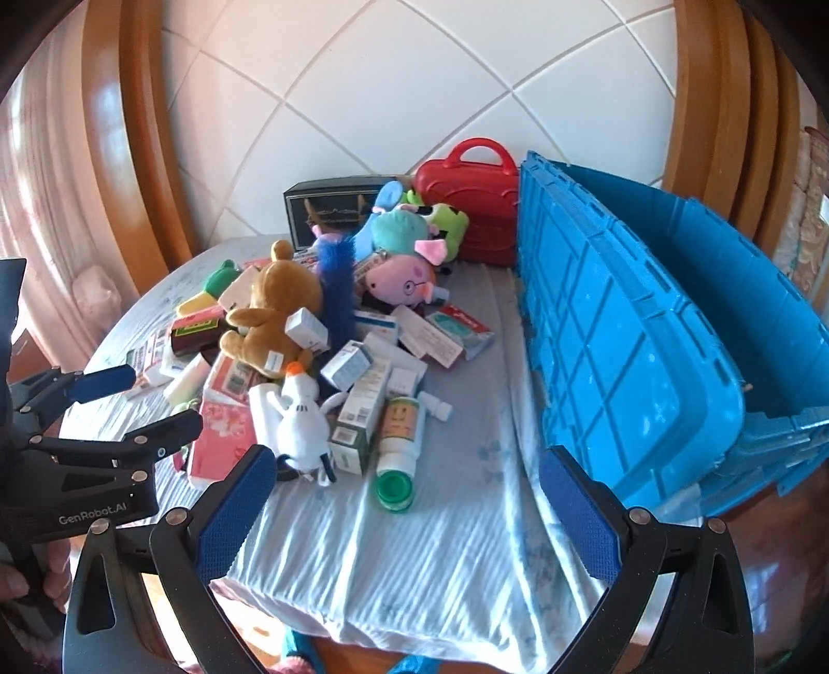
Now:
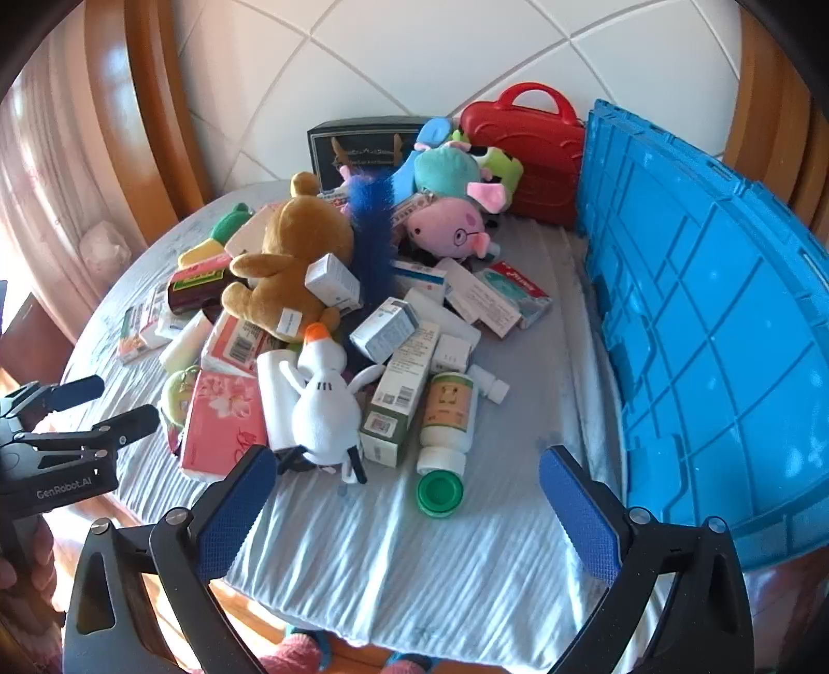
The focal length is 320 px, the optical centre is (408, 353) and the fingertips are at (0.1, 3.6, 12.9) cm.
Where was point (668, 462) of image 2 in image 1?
[570, 448]
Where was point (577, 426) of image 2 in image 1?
[514, 435]
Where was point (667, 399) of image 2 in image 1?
[566, 400]
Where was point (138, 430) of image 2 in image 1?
[179, 439]
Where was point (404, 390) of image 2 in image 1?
[362, 410]
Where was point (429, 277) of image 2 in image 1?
[383, 323]
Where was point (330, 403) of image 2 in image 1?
[306, 420]
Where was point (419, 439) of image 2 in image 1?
[378, 449]
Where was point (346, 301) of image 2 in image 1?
[318, 344]
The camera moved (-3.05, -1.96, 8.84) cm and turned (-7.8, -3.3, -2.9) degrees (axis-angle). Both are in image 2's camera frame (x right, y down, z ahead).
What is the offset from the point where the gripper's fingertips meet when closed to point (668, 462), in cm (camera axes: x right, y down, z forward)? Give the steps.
Match in image 1: (570, 448)
Lens distortion: too large to triangulate
Depth by eye ≈ 16.1 cm
Right of the camera ≈ 18.4 cm
Down from the camera ≈ 7.7 cm
Offset = (right, down, depth) − fingertips = (18.4, 7.7, 16.1) − (0.1, 3.6, 12.9) = (18.3, 4.1, 3.2) cm
Between the fingers? no
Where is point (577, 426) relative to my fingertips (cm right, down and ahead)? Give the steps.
Match in image 1: (514, 435)
Lens distortion: too large to triangulate
Depth by eye ≈ 31.6 cm
Right of the camera ≈ 19.0 cm
Down from the camera ≈ 8.1 cm
Offset = (right, down, depth) − fingertips = (19.0, 8.1, 31.6) − (0.1, 3.6, 12.9) = (18.9, 4.5, 18.7) cm
Between the fingers? no
